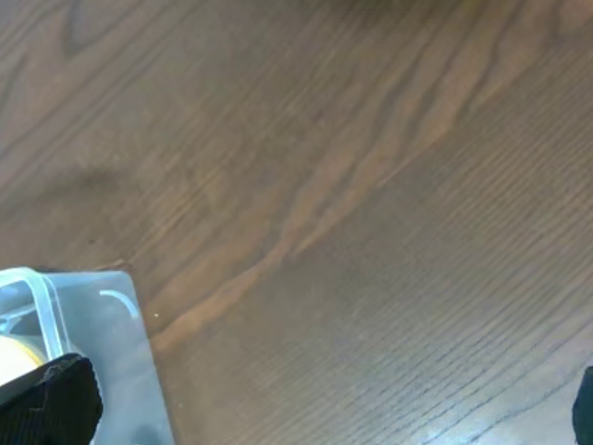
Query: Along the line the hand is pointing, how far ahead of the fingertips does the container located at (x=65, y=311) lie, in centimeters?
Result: 18.1
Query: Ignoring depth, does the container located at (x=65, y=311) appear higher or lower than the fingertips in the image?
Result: higher
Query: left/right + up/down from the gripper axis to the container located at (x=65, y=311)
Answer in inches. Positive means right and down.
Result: (-6.4, 4.2)
